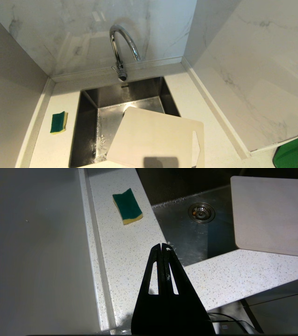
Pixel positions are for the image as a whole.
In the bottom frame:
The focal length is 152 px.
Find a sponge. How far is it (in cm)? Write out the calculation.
Pixel: (127, 206)
Endpoints: (118, 210), (137, 202)
Apparent span = √((137 − 118)² + (210 − 202)²) = 21 px
Physical span ≈ 5.4 cm
Depth = focal length × physical span / apparent span = 152 × 5.4 / 21 = 39.1 cm
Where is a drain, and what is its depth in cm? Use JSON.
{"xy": [201, 212], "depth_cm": 66.8}
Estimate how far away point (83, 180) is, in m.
0.386
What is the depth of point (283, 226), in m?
0.368
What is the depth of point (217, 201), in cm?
68.8
